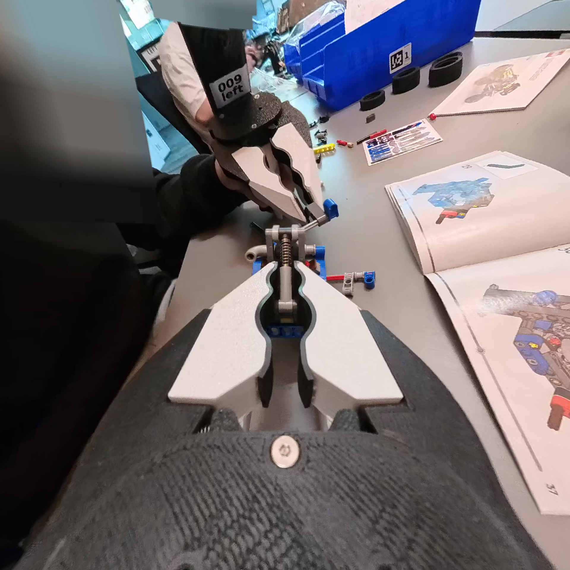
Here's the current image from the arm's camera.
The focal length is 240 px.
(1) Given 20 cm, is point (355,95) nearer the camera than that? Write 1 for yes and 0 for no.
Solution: 0
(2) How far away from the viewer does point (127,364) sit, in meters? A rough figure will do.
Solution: Approximately 0.27 m.
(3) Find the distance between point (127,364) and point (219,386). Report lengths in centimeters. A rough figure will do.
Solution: It's about 26 cm.
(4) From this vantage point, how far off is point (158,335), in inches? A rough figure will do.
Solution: 10 in or so.
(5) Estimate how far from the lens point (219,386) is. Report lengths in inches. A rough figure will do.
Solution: Somewhere near 3 in.
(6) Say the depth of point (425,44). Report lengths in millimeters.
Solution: Close to 434 mm.
